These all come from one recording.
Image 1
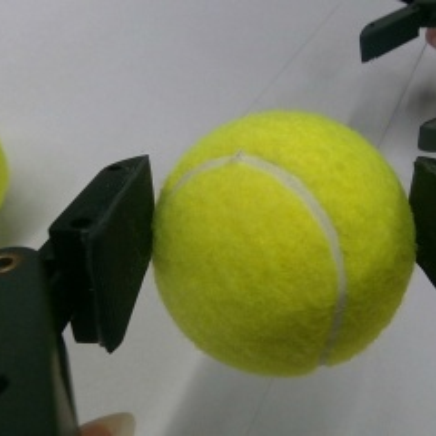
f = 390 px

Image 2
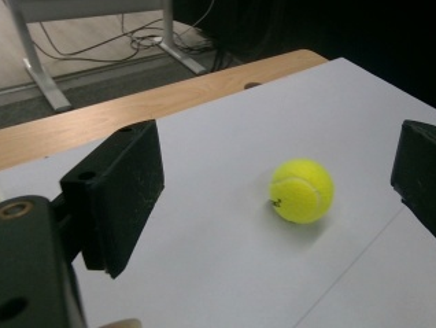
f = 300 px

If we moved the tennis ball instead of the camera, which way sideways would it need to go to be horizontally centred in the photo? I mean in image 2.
Left
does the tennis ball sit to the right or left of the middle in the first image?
Right
